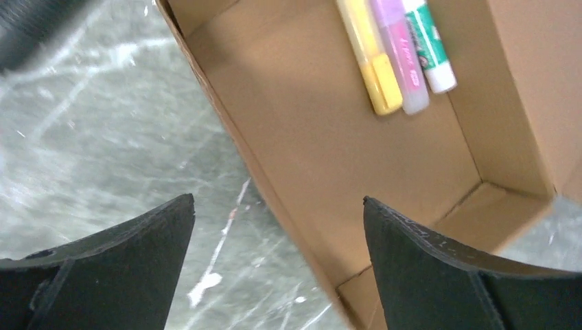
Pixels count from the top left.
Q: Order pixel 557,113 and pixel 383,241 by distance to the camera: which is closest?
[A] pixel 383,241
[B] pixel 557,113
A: A
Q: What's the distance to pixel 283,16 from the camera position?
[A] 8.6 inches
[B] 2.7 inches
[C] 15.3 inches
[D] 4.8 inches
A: A
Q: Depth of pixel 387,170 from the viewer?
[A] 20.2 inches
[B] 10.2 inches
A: B
